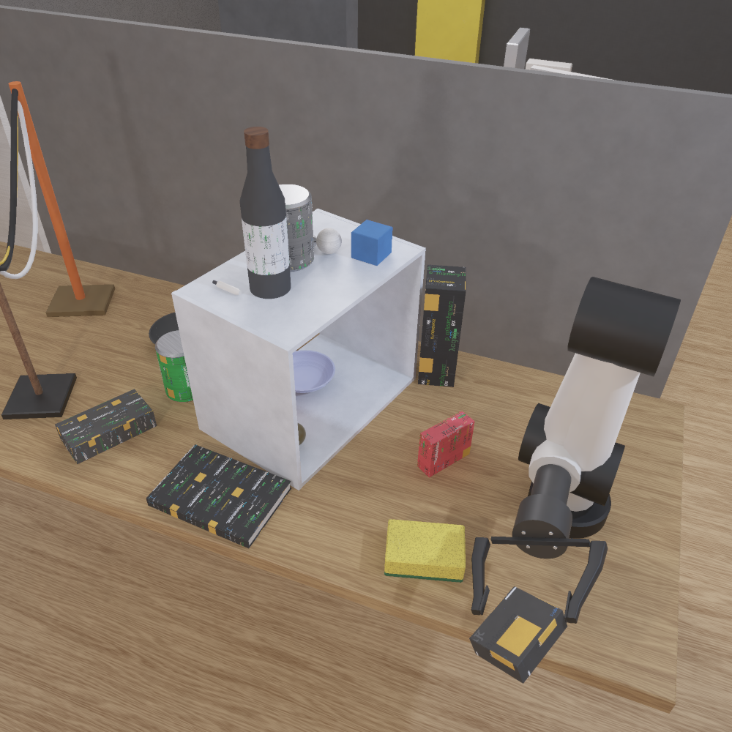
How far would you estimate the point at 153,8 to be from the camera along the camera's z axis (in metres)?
4.212

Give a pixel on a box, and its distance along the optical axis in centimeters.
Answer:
(441, 324), 116.0 centimeters

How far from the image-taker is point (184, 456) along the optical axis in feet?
3.559

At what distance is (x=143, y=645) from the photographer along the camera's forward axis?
162.6cm

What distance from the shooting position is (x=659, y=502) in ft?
3.438

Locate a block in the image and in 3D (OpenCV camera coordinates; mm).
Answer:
[371,242], at (8, -185, 1021)

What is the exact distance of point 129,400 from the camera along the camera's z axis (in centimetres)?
115.4

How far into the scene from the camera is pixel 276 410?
97.3cm

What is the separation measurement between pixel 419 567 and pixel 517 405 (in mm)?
405

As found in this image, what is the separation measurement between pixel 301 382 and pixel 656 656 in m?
0.698

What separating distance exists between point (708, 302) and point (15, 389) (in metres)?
2.573

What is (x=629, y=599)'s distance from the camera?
920 millimetres

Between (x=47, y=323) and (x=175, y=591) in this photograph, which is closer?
(x=47, y=323)

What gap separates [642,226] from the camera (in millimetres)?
1359

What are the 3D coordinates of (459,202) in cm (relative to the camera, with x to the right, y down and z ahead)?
(20.2, -35.3, 147.0)

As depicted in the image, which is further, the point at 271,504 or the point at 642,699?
the point at 271,504

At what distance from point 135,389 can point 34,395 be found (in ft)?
0.604

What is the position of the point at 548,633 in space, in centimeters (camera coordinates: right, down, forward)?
(19.4, 28.4, 72.2)

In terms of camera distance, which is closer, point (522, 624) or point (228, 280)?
point (522, 624)
